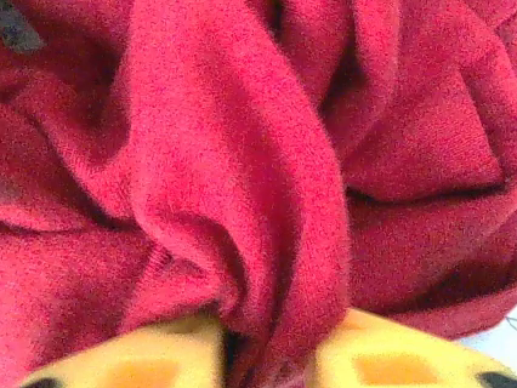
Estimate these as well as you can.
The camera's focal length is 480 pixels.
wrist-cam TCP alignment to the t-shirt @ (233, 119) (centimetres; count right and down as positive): -0.6, -4.3
